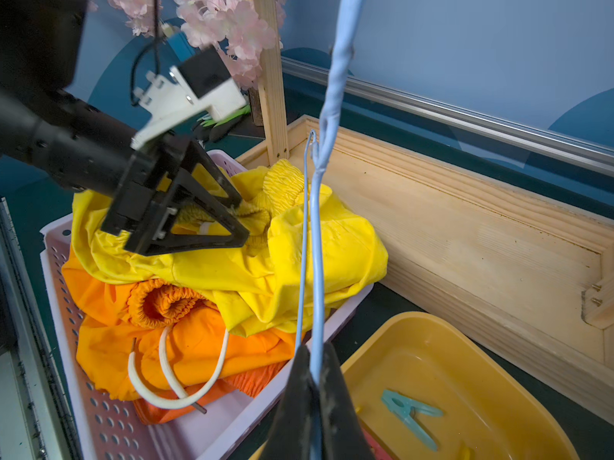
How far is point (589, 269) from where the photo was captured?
0.353 metres

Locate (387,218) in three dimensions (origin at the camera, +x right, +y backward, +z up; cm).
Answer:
(13.7, -43.2, 2.0)

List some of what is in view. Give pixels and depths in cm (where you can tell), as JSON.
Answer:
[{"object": "lilac basket", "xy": [70, 360], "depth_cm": 23.4}, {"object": "white drawstring", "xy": [167, 367], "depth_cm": 23.6}, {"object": "yellow tray", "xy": [459, 331]}]

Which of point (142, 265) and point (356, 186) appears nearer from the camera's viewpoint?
point (142, 265)

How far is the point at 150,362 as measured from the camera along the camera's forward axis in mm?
242

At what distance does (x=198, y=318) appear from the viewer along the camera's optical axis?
26.9 centimetres

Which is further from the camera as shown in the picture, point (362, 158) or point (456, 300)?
point (362, 158)

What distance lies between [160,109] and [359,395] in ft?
1.010

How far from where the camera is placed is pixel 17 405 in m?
0.291

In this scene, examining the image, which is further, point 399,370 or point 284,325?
point 399,370

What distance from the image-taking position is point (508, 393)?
0.755ft

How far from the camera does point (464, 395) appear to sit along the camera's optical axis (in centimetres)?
26.8

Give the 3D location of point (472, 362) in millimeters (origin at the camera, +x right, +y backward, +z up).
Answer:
(157, -249, -117)

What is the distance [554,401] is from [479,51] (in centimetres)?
50.9

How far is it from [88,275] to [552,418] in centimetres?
44.8

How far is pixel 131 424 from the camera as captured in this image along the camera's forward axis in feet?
0.826

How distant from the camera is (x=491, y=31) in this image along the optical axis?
0.427 m

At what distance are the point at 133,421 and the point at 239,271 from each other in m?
0.171
